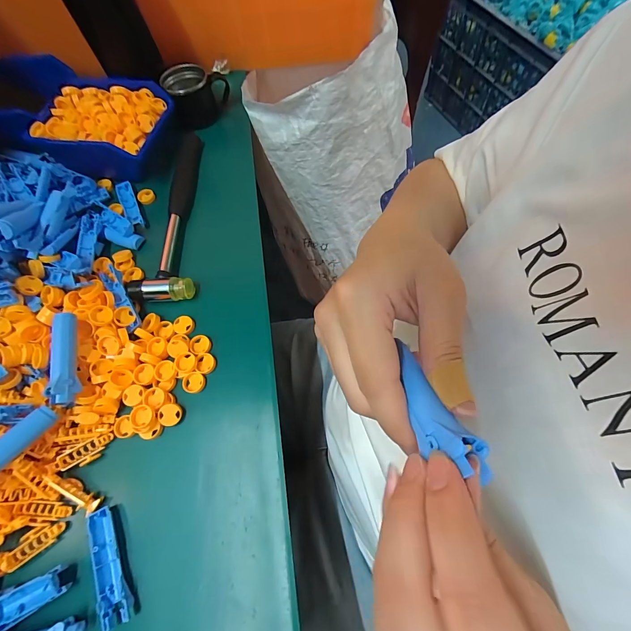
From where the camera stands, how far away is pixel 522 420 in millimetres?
185

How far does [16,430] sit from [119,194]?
0.916 ft

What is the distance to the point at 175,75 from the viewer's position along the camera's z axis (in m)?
0.430

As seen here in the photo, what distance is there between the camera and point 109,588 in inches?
9.54

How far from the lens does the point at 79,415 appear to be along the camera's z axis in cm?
28.2

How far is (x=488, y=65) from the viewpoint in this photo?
3.768ft

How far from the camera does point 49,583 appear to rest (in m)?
0.235

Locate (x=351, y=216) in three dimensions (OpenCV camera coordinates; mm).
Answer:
(63, -171, 569)

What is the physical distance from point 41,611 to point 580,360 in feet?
1.295

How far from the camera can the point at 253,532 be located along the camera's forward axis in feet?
0.845

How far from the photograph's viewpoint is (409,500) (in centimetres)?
12.0

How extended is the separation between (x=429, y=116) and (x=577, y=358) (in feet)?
5.354

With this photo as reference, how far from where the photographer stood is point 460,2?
1134 millimetres

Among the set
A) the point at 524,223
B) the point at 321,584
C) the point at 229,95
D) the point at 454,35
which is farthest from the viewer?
the point at 454,35

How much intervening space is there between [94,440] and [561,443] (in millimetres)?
342

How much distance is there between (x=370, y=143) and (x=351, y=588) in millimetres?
555

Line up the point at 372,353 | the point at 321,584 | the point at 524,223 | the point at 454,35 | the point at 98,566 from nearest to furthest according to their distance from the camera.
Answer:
the point at 372,353
the point at 524,223
the point at 98,566
the point at 321,584
the point at 454,35

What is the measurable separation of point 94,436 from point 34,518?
0.227ft

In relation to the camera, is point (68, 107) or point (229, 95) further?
point (229, 95)

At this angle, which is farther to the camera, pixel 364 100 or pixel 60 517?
pixel 364 100

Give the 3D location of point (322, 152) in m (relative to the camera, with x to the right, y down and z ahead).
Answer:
(0.010, -0.220, 0.441)

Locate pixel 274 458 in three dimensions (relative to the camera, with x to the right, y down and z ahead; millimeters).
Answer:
(-34, 121, 278)

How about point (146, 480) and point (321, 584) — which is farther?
point (321, 584)
